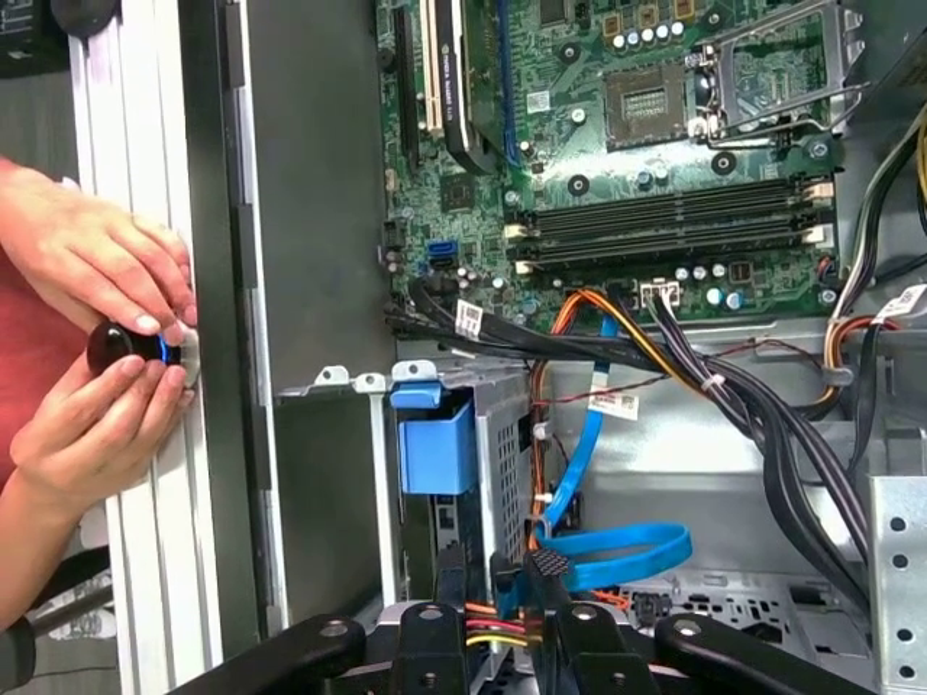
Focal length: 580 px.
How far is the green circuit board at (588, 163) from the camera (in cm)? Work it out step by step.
Actual size: about 24.8 cm
Edge pixels: (385, 167), (837, 159)
Size in pixels = sqrt((837 - 385)^2 + (167 - 159)^2) = 452 px
Distance = focal length * actual size / size in pixels = 580 * 24.8 / 452 = 31.8 cm
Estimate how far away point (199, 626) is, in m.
0.45
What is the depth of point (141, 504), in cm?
47.1
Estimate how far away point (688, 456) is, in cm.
32.5
